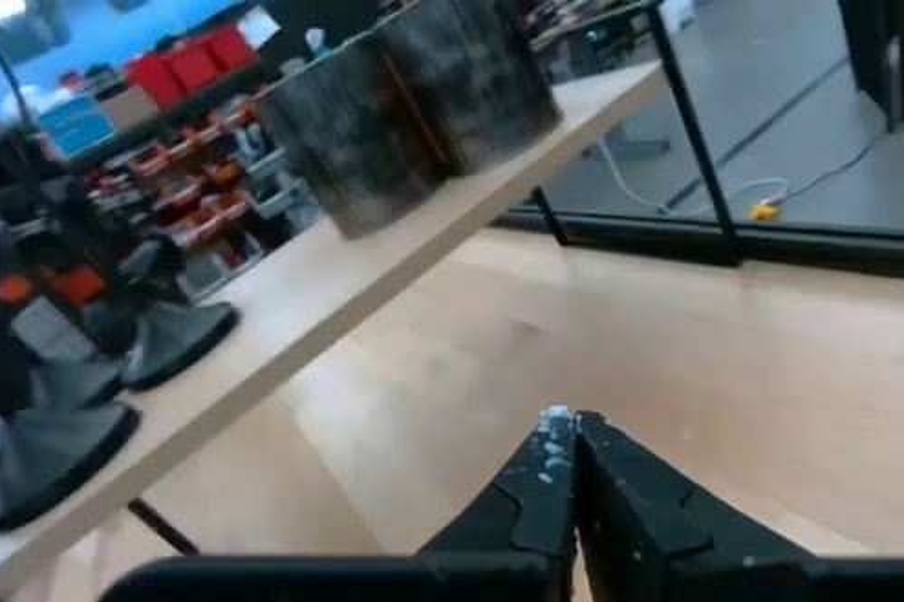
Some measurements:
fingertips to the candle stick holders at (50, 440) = 24.1 centimetres
